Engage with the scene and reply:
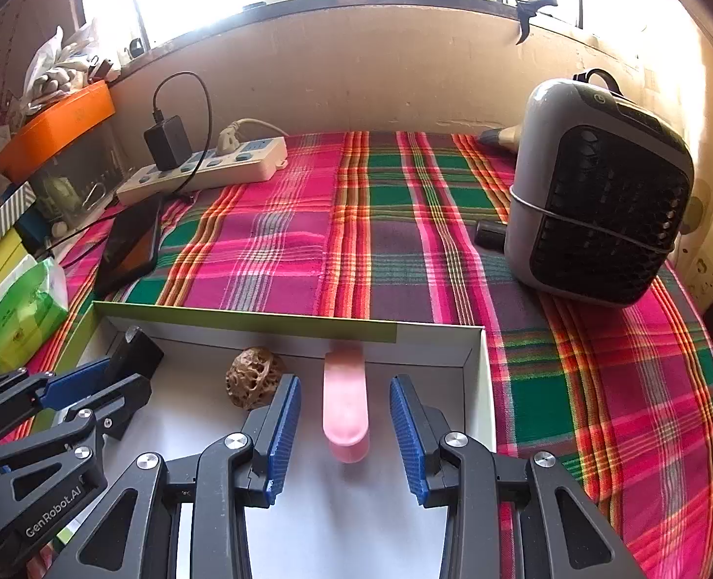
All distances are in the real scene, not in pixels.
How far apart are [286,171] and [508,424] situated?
0.315 metres

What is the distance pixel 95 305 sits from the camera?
151 mm

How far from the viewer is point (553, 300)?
6.67 inches

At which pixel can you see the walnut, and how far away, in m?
(252, 378), 0.121 m

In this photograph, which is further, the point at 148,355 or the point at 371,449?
the point at 148,355

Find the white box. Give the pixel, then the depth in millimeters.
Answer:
(472, 390), 120 millimeters

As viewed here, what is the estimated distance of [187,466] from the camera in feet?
0.212

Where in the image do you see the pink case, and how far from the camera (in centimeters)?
(345, 405), 11.2 centimeters

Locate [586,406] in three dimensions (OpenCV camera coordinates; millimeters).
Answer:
(126, 60, 120)

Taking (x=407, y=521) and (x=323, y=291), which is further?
(x=323, y=291)

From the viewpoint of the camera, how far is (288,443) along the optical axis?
0.288 feet

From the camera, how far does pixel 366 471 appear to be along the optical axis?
0.373ft

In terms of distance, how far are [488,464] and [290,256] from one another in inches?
7.22

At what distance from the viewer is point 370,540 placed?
0.303ft

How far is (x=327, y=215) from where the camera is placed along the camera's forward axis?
9.61 inches

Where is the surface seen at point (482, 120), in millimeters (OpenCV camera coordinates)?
(190, -256, 375)

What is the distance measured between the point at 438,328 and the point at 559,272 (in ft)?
0.310

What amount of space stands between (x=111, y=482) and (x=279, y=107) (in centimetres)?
48.3

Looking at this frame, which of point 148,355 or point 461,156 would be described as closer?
point 148,355

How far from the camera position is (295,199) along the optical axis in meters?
0.268
